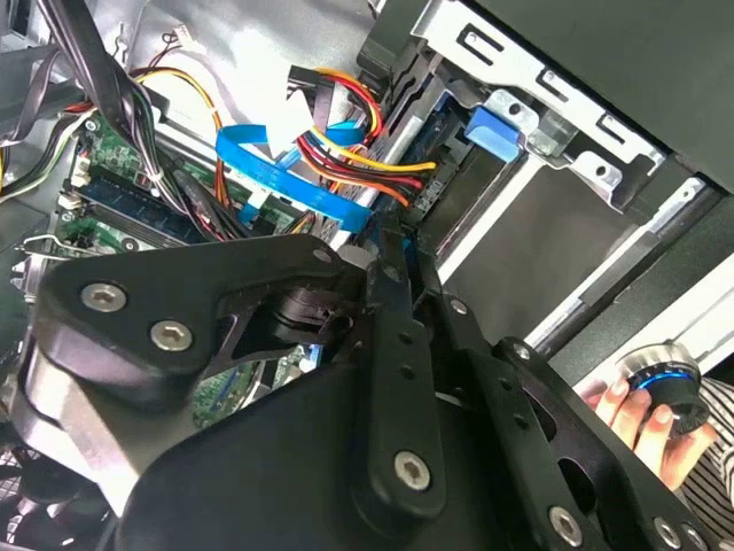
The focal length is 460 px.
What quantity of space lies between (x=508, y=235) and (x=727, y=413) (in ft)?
1.80

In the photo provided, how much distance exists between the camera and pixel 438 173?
15.0 cm

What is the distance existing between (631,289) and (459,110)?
81 millimetres

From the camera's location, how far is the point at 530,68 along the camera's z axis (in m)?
0.12

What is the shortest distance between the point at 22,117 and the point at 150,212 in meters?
0.09

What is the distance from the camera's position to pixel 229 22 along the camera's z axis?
0.855 ft

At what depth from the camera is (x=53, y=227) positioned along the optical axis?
0.32 meters

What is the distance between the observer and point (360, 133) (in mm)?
203

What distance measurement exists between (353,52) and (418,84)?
10.7 cm

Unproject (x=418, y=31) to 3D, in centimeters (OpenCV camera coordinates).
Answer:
(1.4, -6.1, 11.5)

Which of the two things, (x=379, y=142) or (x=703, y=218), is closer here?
(x=703, y=218)

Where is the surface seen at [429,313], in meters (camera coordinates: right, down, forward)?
(0.018, 0.011, 0.127)

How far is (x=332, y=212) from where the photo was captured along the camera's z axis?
0.17 metres

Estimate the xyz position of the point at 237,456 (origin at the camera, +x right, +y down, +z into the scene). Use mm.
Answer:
(-17, 25, 61)

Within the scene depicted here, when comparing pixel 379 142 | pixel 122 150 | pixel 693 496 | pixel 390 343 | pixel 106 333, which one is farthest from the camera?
pixel 693 496

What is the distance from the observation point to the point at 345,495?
2.47 inches

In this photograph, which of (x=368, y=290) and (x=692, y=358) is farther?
(x=692, y=358)

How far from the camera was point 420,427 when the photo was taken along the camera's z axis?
70 millimetres

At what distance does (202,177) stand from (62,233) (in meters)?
0.11

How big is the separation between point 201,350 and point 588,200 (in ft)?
0.59

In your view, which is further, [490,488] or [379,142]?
[379,142]

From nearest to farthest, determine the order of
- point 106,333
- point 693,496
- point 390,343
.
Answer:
point 106,333
point 390,343
point 693,496

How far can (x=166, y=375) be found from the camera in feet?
0.21
